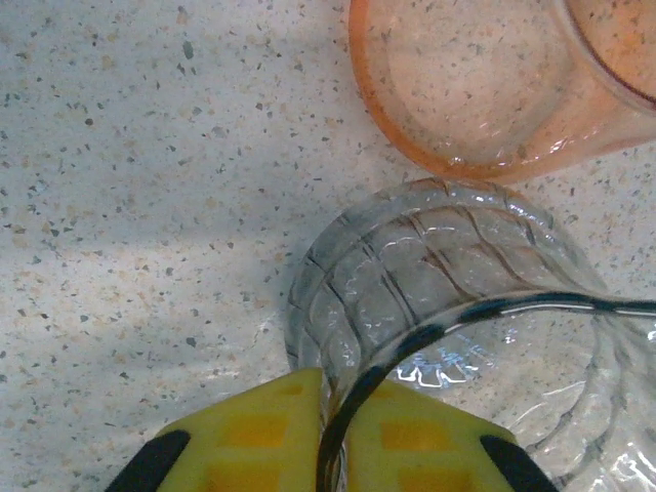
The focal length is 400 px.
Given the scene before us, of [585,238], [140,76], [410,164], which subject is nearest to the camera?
[140,76]

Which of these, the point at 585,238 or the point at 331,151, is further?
the point at 585,238

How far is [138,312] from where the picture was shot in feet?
0.484

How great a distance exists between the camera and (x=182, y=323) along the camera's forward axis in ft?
0.496

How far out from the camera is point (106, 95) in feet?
0.437

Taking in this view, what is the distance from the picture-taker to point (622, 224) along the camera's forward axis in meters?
0.180

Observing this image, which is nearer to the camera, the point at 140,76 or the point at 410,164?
the point at 140,76

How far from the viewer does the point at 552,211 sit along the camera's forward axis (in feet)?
0.563

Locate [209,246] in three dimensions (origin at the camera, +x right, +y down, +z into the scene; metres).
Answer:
(-0.044, 0.000, 0.148)

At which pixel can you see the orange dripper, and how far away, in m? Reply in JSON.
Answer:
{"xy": [483, 92], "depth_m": 0.157}

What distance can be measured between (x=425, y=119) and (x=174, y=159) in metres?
0.095

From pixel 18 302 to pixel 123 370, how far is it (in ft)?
0.141

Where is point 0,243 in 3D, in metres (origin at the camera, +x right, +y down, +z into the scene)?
(-0.112, -0.001, 0.135)

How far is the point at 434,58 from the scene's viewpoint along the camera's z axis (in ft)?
0.494

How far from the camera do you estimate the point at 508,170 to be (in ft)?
0.536

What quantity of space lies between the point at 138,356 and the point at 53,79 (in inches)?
3.95

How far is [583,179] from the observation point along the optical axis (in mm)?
172

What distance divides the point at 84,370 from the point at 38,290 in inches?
1.33
